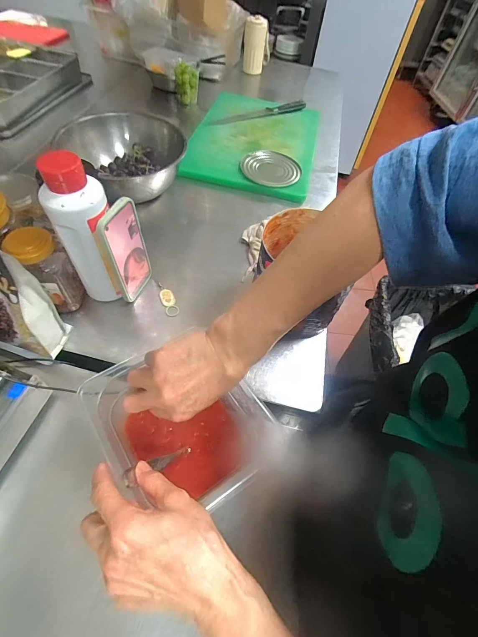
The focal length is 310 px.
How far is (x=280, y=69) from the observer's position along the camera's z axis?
1178mm

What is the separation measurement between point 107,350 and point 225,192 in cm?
46.0

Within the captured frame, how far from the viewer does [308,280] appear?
26.1cm

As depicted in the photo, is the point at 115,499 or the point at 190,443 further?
the point at 190,443

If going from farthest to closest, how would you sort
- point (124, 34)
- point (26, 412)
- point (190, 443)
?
point (124, 34)
point (26, 412)
point (190, 443)

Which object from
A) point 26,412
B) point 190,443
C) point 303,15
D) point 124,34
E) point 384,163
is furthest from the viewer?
point 303,15

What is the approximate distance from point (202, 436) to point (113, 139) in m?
0.686

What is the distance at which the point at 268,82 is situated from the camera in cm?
120.6

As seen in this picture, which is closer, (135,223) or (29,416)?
(29,416)

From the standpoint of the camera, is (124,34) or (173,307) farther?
(124,34)

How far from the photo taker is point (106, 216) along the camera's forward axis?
413 mm

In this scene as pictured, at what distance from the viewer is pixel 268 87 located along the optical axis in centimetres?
122.8

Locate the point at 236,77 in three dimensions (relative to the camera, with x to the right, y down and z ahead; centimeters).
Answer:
(-0.8, -88.5, 113.2)

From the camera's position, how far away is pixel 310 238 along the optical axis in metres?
0.249

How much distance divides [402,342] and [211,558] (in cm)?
102.6

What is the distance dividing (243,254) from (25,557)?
0.547m

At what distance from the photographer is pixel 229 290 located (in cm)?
57.8

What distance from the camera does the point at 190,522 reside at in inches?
8.94

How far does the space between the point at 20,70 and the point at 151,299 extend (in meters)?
0.871

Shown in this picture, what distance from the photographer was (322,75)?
127.2 centimetres

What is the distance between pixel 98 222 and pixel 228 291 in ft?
0.812

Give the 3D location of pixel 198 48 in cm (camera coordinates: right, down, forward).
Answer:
(-13.4, -89.7, 102.2)

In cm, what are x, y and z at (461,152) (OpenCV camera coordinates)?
(15.4, -11.5, 21.3)
